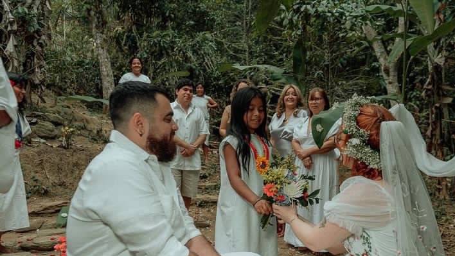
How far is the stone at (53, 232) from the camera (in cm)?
587.1
